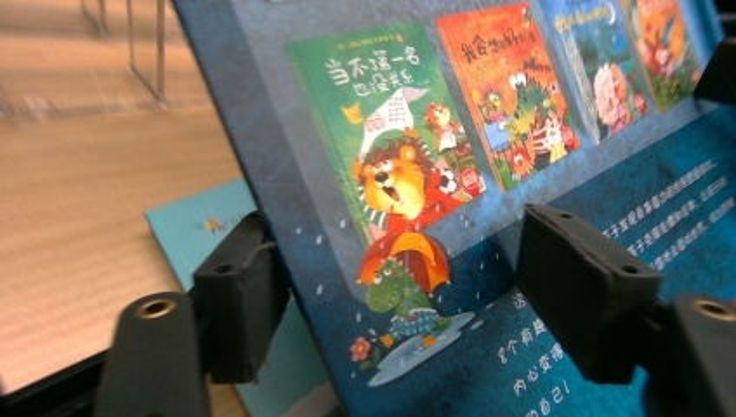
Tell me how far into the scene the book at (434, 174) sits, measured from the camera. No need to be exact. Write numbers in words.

nine centimetres

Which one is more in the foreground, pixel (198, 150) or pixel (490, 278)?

pixel (490, 278)

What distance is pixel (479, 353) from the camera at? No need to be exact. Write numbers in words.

nine centimetres

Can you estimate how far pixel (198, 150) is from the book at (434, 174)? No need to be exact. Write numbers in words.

twenty centimetres

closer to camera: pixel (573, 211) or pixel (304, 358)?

pixel (573, 211)

